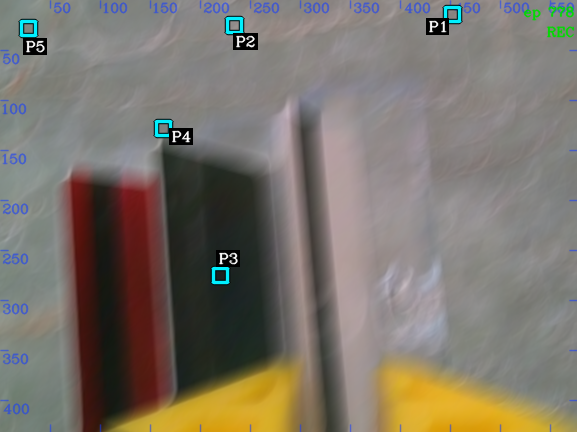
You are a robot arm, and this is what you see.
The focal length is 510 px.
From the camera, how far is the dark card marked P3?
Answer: About 117 mm
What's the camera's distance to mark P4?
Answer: About 201 mm
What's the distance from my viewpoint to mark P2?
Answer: About 205 mm
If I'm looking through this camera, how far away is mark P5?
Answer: About 200 mm
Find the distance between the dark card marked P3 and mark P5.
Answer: About 145 mm
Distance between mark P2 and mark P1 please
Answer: About 93 mm
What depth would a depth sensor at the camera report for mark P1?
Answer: About 212 mm
